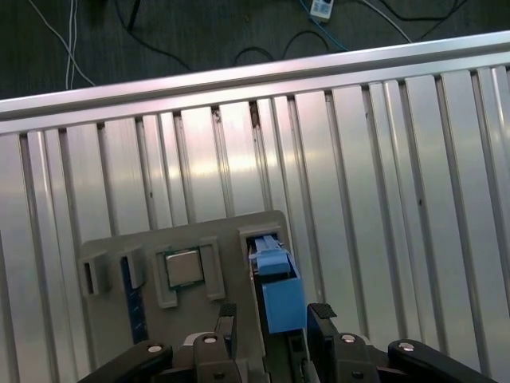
I'd like the distance from the camera to the slatted metal table at column 382, row 175. A rough figure will do.
0.33 m from the camera.

Less than 0.24 m from the camera: is that where the spot at column 246, row 192 is? Return a boolean.
False

Under 0.13 m from the camera, the spot at column 54, row 337? Return a boolean.
False

Of the disk at column 280, row 297 and the processor chip at column 184, row 268, which is a longer way from the camera?
My answer is the processor chip.

Which is the closer of the two, the spot at column 242, row 347 or the spot at column 183, row 63?
That's the spot at column 242, row 347.

Please tell me the depth of the spot at column 210, row 324 as seen from the camera. A rough figure will do.
About 0.31 m.

I'd like the distance from the camera to the spot at column 474, row 248. A rough figure will do.
The spot at column 474, row 248 sits about 0.33 m away.

How far is the spot at column 400, row 25 from where the picture was taken? A rough figure will do.
Close to 1.21 m.

